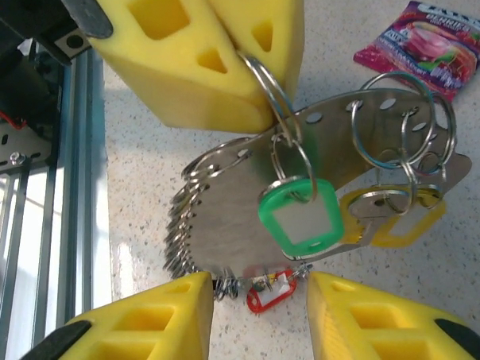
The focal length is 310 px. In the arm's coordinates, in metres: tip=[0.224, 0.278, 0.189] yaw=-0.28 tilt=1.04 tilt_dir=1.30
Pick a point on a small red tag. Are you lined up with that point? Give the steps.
Small red tag: pixel (262, 300)
Spot straight below the gripper: (265, 342)
Offset right in the image ≈ -0.002 m
Offset up in the image ≈ 0.030 m
Image right, in the arm's axes = (cos(yaw), sin(yaw)) = (cos(-0.28), sin(-0.28)) = (0.961, -0.276)
Image up, in the arm's axes = (-sin(yaw), cos(yaw)) = (0.276, 0.961)
Move = offset right * image right + offset up * image up = -0.002 * (0.961, -0.276) + 0.030 * (0.276, 0.961) = (0.006, 0.029) m
New position = tip + move = (0.224, 0.278) + (0.006, 0.029) = (0.230, 0.307) m
Length of the move = sqrt(0.006^2 + 0.029^2) = 0.030 m
Lined up (within 0.02 m)? 0.030 >= 0.02, so no
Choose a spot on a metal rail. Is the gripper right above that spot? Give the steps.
Metal rail: pixel (56, 278)
Spot straight below the gripper: (265, 342)
Offset right in the image ≈ -0.187 m
Offset up in the image ≈ 0.051 m
Image right, in the arm's axes = (cos(yaw), sin(yaw)) = (cos(-0.28), sin(-0.28)) = (0.961, -0.276)
Image up, in the arm's axes = (-sin(yaw), cos(yaw)) = (0.276, 0.961)
Move = offset right * image right + offset up * image up = -0.187 * (0.961, -0.276) + 0.051 * (0.276, 0.961) = (-0.166, 0.101) m
New position = tip + move = (0.224, 0.278) + (-0.166, 0.101) = (0.058, 0.379) m
Length of the move = sqrt((-0.166)^2 + 0.101^2) = 0.194 m
Lined up (within 0.02 m)? 0.194 >= 0.02, so no
